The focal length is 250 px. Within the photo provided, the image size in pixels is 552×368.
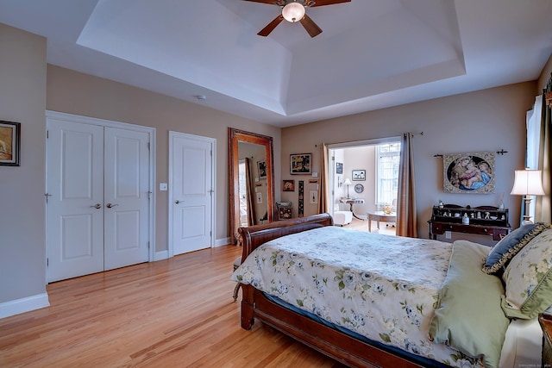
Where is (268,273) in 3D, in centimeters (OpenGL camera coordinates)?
(-6, -72, -200)

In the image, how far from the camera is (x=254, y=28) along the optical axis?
11.7 feet

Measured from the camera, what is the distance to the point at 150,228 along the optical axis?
13.0 ft

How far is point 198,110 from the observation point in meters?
4.59

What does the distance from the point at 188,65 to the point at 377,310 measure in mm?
3699

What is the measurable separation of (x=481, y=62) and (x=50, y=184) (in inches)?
215

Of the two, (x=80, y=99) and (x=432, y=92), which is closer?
(x=80, y=99)

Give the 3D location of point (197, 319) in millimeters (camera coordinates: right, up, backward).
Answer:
(-740, -1270, -2330)

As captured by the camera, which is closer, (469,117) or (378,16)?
(378,16)

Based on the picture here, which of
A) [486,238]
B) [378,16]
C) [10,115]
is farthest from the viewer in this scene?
[486,238]

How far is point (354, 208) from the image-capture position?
8719 millimetres

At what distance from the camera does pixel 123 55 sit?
2.94 m

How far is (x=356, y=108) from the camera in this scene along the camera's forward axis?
4.70 metres

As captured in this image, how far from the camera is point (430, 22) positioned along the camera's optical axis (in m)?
3.02

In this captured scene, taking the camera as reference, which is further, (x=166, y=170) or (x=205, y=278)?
(x=166, y=170)

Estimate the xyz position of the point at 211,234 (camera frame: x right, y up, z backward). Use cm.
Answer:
(-125, -99, -485)

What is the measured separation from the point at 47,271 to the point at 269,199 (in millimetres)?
4024

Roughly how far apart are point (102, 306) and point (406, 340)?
110 inches

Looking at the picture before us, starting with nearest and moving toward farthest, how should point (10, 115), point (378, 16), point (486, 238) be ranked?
point (10, 115), point (378, 16), point (486, 238)

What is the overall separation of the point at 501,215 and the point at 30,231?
19.0ft

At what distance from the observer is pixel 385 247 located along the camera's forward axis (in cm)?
227

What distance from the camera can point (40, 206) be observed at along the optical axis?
255cm

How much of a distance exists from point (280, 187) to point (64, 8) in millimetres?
4949
